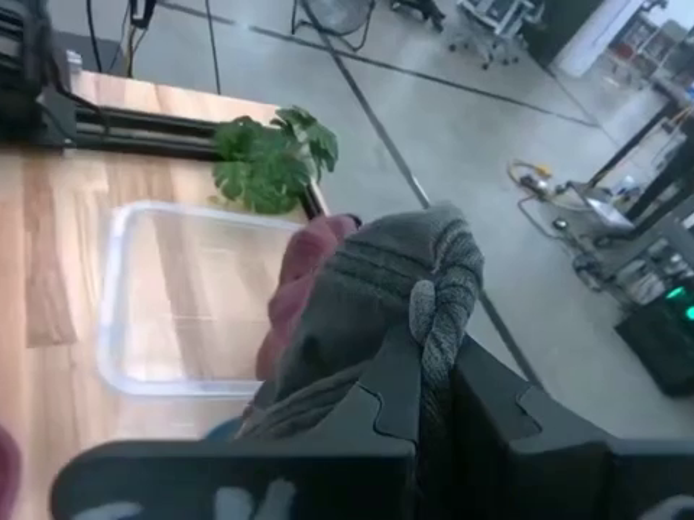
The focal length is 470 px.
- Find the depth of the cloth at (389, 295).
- 0.4 feet
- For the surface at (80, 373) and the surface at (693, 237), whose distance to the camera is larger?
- the surface at (693, 237)
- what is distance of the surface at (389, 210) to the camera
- 7.8 feet
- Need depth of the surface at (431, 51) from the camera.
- 13.3 feet
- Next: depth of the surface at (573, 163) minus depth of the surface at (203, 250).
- 10.3 feet
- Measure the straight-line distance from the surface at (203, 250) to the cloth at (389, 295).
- 1.8 feet
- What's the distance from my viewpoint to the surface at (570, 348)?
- 7.4 feet
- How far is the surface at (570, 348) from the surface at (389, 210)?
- 3.7 feet
